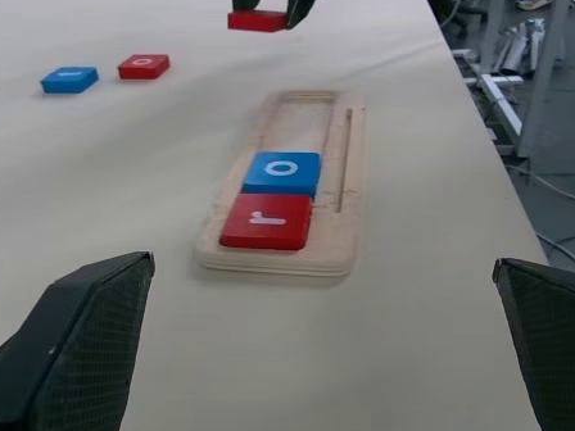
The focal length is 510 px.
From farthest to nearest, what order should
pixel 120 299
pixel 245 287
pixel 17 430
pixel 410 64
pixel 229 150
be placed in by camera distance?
1. pixel 410 64
2. pixel 229 150
3. pixel 245 287
4. pixel 120 299
5. pixel 17 430

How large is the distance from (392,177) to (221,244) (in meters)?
0.087

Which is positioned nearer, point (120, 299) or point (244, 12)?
point (120, 299)

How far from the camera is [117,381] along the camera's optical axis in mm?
78

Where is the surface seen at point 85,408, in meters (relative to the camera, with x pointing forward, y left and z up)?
(0.066, 0.027, -0.026)

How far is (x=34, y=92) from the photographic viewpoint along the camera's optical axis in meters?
0.350

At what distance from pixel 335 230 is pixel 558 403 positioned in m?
0.113

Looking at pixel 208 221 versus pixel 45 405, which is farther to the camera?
pixel 208 221

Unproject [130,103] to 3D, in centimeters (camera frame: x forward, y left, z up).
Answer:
(32.0, 9.9, 7.1)

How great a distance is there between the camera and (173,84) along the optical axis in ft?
1.122

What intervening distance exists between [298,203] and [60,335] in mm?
135

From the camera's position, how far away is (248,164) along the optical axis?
228mm

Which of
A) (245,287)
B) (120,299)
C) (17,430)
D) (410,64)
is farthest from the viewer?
(410,64)

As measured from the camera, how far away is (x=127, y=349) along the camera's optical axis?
0.083 meters

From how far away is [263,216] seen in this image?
187mm

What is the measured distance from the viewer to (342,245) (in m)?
0.176

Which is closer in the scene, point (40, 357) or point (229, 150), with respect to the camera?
point (40, 357)

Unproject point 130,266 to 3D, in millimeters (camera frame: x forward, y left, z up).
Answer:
(86, 27, -9)

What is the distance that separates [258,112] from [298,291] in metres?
0.155

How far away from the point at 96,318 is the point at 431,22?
16.46 inches

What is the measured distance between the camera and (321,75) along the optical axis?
0.329m

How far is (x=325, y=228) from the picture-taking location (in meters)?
0.184

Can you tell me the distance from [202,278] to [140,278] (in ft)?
0.279
